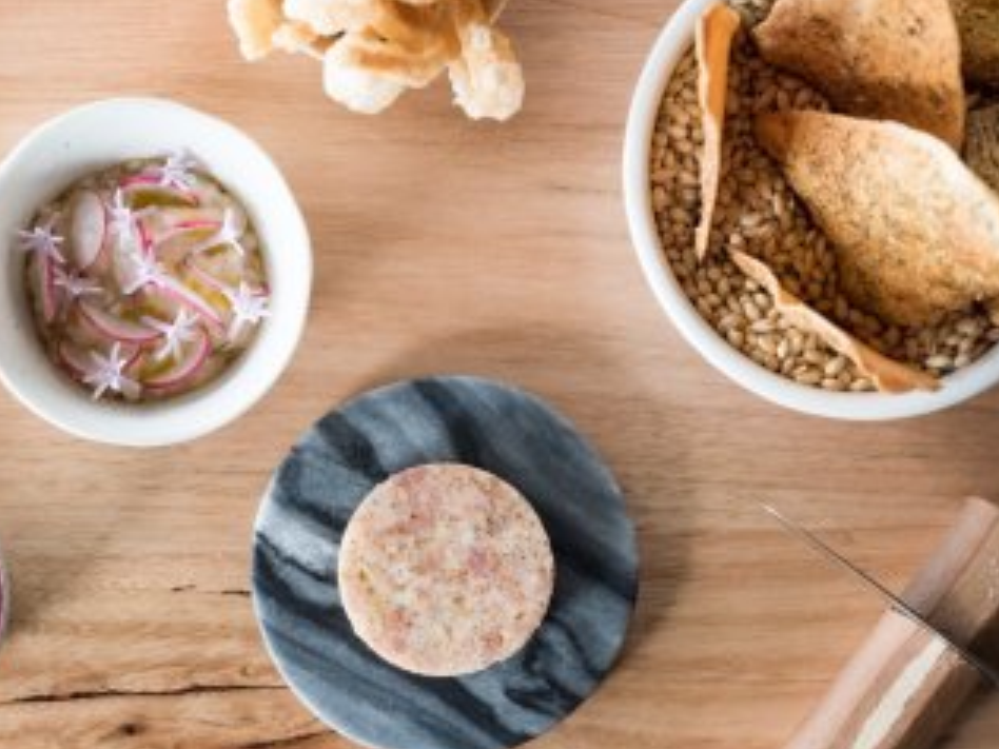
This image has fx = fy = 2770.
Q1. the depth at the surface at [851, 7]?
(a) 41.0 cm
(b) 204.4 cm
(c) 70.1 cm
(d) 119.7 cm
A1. (c)

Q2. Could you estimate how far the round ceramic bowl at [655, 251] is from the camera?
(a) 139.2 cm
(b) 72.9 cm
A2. (b)

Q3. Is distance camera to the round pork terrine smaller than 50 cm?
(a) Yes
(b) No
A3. (b)

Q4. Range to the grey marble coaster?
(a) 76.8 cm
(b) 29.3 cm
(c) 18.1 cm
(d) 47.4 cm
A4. (a)

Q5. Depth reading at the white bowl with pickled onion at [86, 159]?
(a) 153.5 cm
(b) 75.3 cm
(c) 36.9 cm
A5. (b)

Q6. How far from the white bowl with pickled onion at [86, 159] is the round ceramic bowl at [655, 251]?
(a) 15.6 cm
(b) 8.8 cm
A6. (a)

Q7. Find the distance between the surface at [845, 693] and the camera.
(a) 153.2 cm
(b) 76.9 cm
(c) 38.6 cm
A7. (b)

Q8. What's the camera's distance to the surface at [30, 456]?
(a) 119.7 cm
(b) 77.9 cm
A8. (b)

